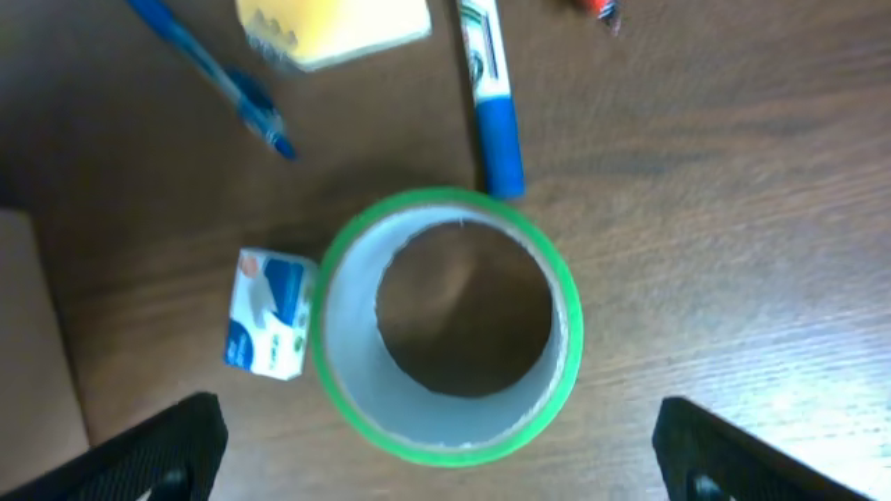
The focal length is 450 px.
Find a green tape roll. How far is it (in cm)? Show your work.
Pixel: (440, 430)
Edge pixels: (446, 188), (446, 466)
Span in the image = 466 − 188 = 278 px
True span ≈ 8.9 cm
Depth = focal length × true span ÷ span in the image = 450 × 8.9 ÷ 278 = 14.4 cm
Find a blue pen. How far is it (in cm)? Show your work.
Pixel: (487, 61)
Edge pixels: (475, 101), (510, 95)
Span in the image = √((510 − 475)² + (101 − 95)²) = 36 px
True span ≈ 1.4 cm
Depth = focal length × true span ÷ span in the image = 450 × 1.4 ÷ 36 = 17.5 cm
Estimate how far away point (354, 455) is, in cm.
20.2
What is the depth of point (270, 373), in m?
0.196
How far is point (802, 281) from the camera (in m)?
0.168
